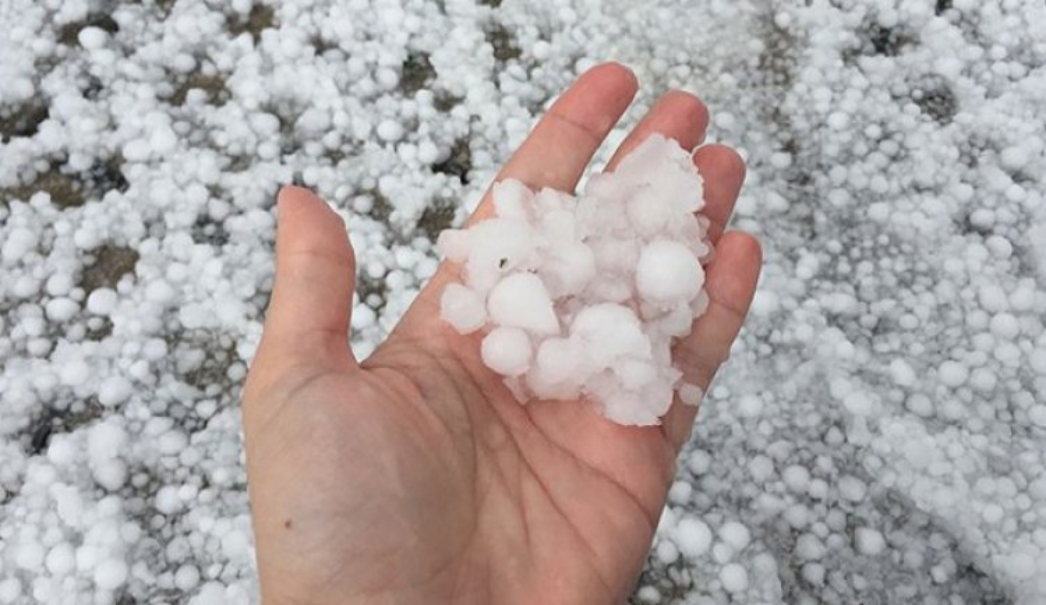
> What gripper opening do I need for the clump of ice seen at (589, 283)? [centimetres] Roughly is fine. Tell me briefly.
The clump of ice seen at (589, 283) is approximately 6 centimetres in width.
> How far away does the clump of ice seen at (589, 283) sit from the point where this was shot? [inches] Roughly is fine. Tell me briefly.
Measured from the camera, the clump of ice seen at (589, 283) is 15 inches away.
